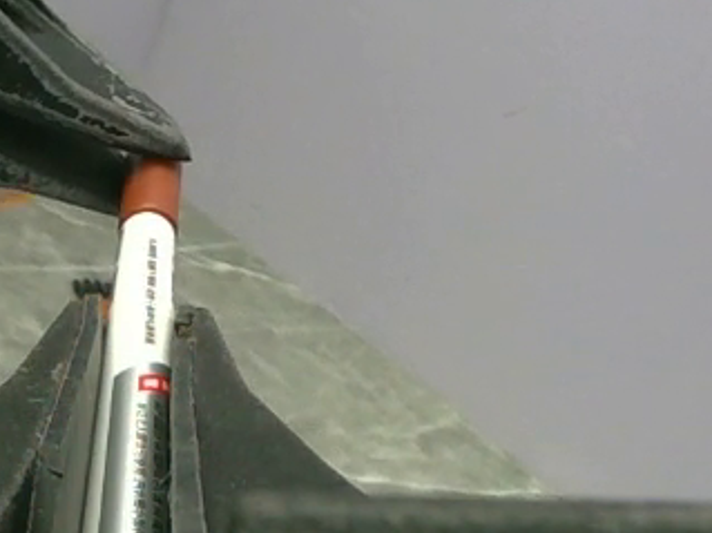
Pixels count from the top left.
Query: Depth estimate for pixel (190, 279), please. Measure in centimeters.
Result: 74.6 cm
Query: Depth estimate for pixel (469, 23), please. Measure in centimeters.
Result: 66.3 cm
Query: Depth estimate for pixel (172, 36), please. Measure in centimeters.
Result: 81.1 cm
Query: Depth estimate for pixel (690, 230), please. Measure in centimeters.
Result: 62.0 cm
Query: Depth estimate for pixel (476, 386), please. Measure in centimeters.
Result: 72.8 cm
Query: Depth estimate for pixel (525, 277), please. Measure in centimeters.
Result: 68.6 cm
